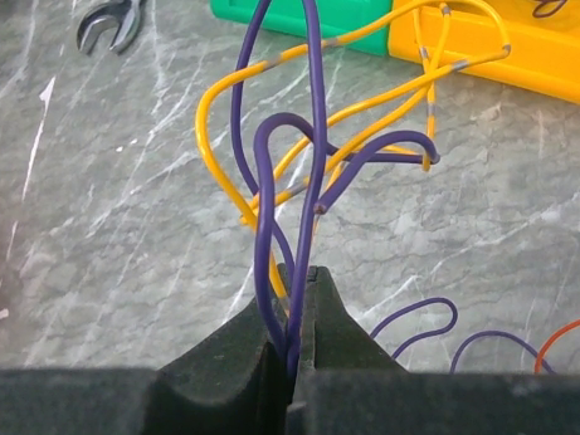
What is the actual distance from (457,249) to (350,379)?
0.247 m

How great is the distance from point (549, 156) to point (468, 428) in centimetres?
27.2

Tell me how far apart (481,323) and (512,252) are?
0.126 feet

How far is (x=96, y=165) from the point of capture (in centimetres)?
36.3

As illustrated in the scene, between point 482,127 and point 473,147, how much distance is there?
0.042ft

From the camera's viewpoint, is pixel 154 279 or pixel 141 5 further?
pixel 141 5

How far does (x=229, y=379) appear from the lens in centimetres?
7.3

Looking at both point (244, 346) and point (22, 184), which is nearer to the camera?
point (244, 346)

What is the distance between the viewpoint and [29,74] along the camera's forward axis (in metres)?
0.419

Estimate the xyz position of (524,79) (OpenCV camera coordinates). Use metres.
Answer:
(0.114, -0.067, 0.258)

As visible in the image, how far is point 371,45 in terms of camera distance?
0.962 ft

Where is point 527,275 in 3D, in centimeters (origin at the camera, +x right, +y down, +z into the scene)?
(11.2, 2.8, 25.1)

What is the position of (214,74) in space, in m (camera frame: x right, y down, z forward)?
(-0.049, -0.094, 0.361)

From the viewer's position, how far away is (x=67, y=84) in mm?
402

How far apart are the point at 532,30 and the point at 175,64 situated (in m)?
0.231

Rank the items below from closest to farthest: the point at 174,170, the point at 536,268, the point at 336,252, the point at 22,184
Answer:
the point at 536,268 < the point at 336,252 < the point at 174,170 < the point at 22,184

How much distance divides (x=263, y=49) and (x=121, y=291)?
175mm

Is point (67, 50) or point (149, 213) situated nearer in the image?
point (149, 213)

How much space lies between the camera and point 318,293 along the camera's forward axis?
11.7cm

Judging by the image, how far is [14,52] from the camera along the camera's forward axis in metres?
0.435

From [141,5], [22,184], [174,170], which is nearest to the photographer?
[174,170]

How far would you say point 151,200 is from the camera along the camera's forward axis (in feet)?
1.107

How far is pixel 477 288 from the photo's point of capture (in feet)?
0.842
